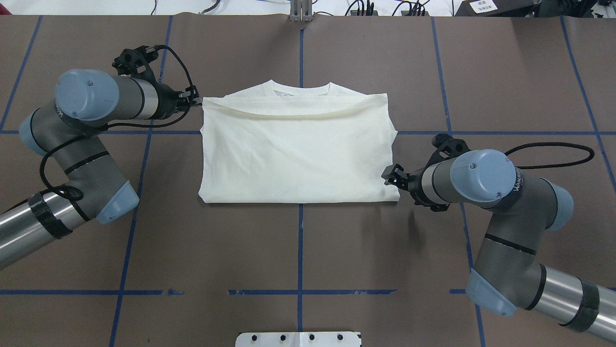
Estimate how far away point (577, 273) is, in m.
0.79
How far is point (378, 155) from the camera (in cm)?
85.3
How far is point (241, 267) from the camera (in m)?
0.78
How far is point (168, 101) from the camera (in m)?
0.66
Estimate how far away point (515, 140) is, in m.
0.90
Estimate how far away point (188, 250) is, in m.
0.79
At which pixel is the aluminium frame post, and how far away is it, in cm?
(301, 10), 99.1 cm
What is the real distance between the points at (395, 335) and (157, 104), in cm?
68.1
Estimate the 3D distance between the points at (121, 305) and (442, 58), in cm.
104.8
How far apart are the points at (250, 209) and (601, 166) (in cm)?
91.0
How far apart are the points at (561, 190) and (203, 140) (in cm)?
76.4
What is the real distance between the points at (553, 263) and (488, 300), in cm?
40.7
